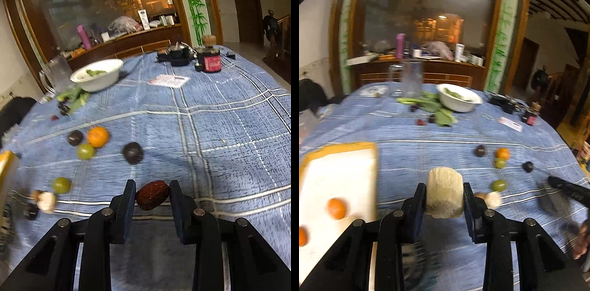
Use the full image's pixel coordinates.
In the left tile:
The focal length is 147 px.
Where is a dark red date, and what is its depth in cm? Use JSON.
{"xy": [152, 195], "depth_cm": 11.1}
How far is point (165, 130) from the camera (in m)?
0.195
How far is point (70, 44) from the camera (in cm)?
99.3
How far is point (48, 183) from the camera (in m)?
0.191
